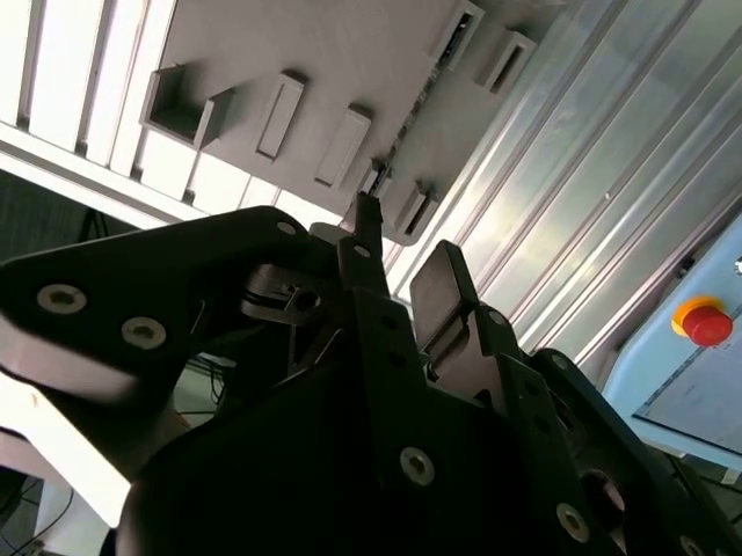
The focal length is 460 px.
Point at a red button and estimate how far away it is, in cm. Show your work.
Location: (707, 324)
Edge pixels: (694, 339), (721, 311)
Size in the image = sqrt((721 - 694)**2 + (339 - 311)**2) = 39 px
Real size ~ 2.7 cm
Depth = focal length * real size / size in the image = 460 * 2.7 / 39 = 31.8 cm
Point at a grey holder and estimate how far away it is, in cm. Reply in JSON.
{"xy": [194, 126], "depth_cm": 29.6}
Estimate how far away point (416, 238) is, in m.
0.32
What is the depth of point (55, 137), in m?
0.32
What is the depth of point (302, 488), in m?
0.06
